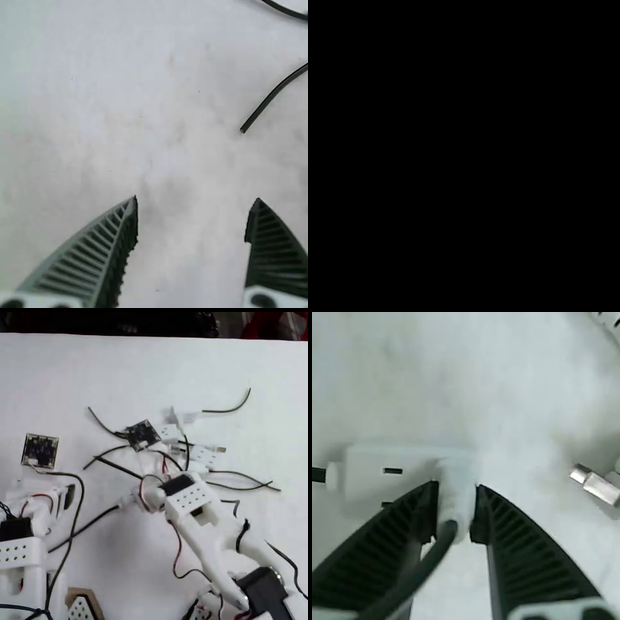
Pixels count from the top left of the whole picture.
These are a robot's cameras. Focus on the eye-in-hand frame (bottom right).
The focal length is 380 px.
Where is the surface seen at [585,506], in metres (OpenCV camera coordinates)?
(0.046, 0.016, 0.149)

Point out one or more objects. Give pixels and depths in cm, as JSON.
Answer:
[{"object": "small white plug", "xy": [453, 485], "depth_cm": 13.1}, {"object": "white outlet socket", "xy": [386, 472], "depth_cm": 14.6}]

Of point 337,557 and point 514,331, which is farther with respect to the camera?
point 514,331

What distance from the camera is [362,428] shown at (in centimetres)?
14.4

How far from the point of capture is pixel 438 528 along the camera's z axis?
0.122 m

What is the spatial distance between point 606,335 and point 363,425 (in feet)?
0.311

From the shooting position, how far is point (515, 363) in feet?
0.455

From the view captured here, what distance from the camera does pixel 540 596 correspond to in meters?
0.087

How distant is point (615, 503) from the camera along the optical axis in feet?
0.469

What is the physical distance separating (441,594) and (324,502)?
5.8cm

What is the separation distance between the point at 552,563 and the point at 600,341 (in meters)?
0.084

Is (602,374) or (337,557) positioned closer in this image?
(337,557)

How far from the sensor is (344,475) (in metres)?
0.146

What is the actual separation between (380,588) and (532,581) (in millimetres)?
35

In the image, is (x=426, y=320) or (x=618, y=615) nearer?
(x=618, y=615)

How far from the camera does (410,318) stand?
0.136 meters

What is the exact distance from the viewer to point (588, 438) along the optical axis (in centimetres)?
14.4

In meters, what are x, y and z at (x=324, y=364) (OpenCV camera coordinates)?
(-0.052, -0.038, 0.140)
